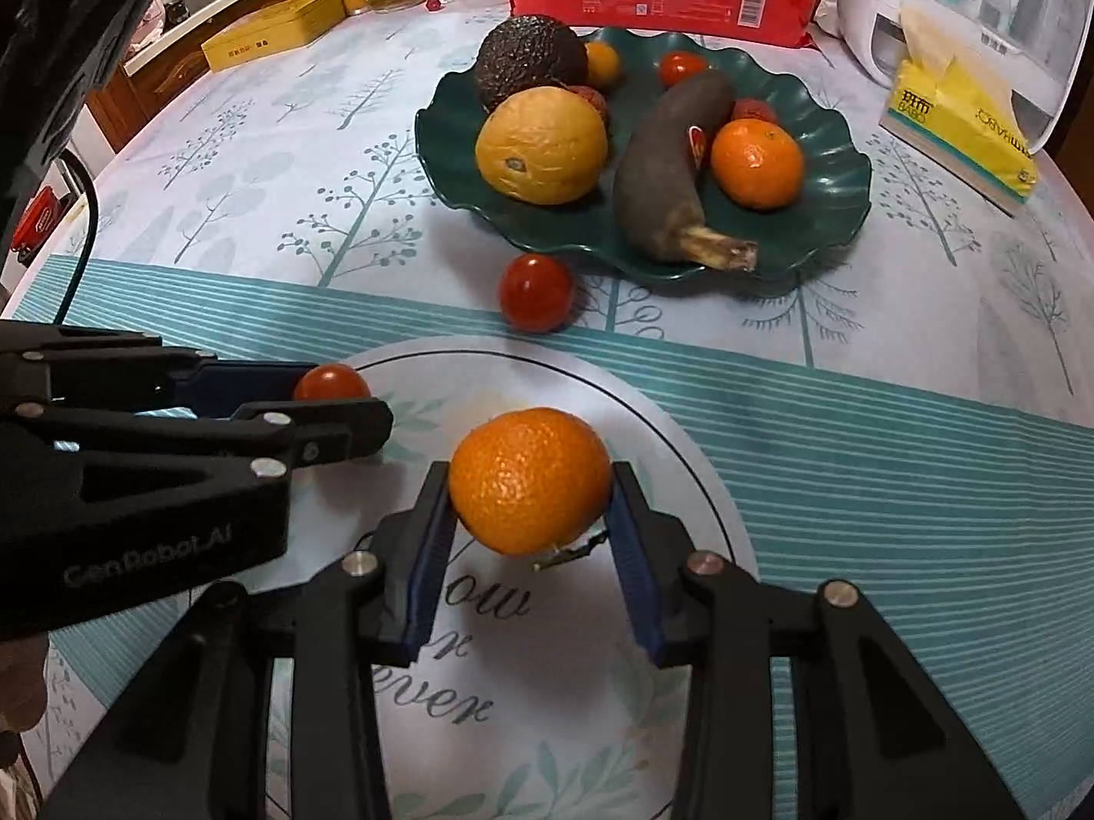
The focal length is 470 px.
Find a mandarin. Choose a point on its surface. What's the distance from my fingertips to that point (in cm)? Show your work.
Where the fingertips would meet: pixel (533, 481), depth ≈ 12.9 cm
Mandarin: pixel (529, 480), depth ≈ 9.7 cm
Forward = object depth − fingertip depth = 9.7 − 12.9 = -3.2 cm
Right of the fingertips ≈ -0.1 cm
Down from the fingertips ≈ -0.9 cm
Distance = √(forward² + right² + down²) = √((-3.2)² + (-0.1)² + (-0.9)²) = 3.3 cm
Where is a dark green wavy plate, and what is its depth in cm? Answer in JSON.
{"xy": [828, 208], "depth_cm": 17.8}
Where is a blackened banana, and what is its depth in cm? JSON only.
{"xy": [663, 170], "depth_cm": 16.4}
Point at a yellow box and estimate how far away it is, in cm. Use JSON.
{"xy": [276, 28], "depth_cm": 39.1}
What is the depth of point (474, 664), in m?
0.115
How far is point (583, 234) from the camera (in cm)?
17.9
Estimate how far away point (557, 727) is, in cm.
10.3
